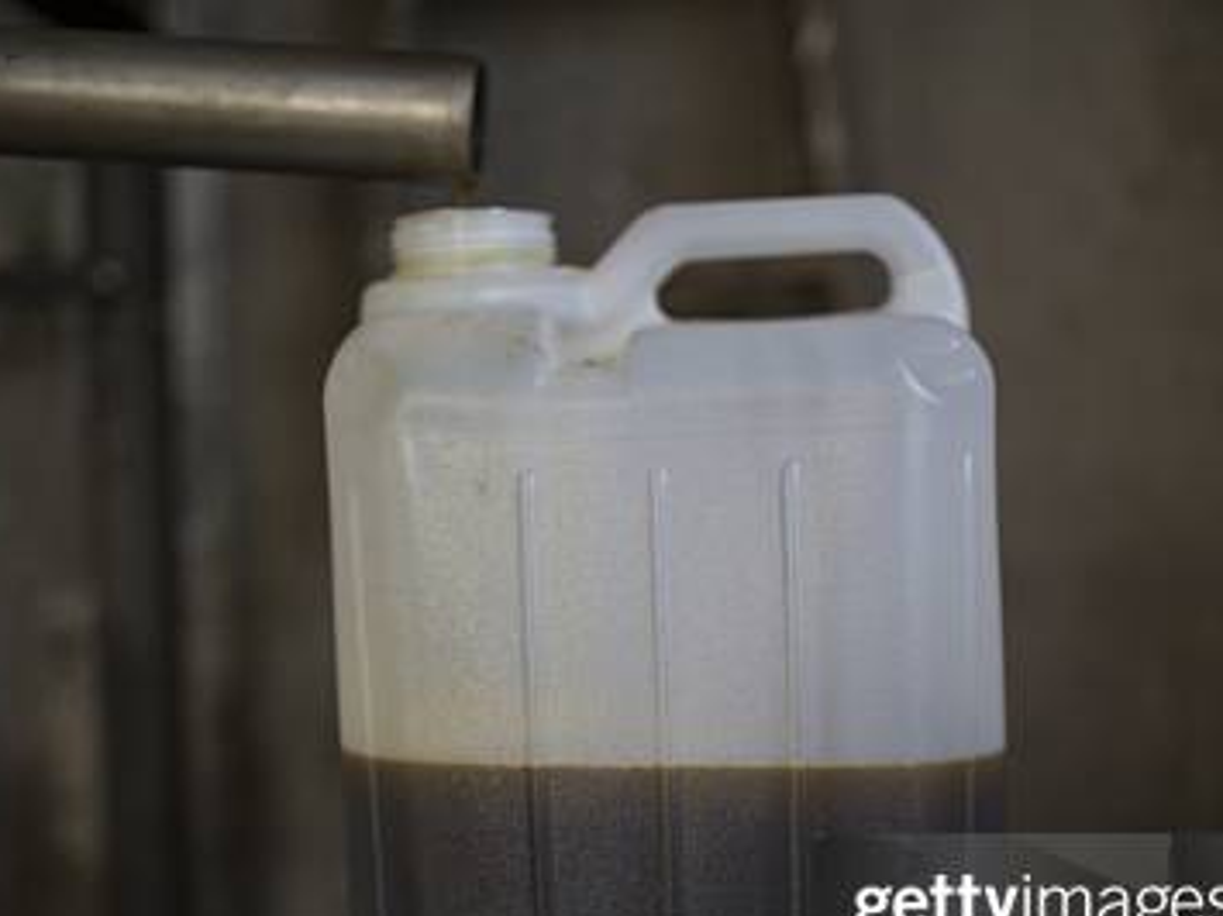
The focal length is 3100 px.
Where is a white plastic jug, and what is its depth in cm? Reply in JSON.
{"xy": [645, 680], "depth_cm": 112.5}
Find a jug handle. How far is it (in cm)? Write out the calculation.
Position in the image: (773, 239)
Edges: (594, 266), (945, 246)
Size in pixels = sqrt((945 - 594)^2 + (266 - 246)^2) = 352 px
True size ≈ 13.0 cm
Depth = focal length * true size / size in pixels = 3100 * 13.0 / 352 = 114.5 cm
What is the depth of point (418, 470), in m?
1.13
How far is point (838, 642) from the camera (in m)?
1.12
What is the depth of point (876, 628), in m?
1.12
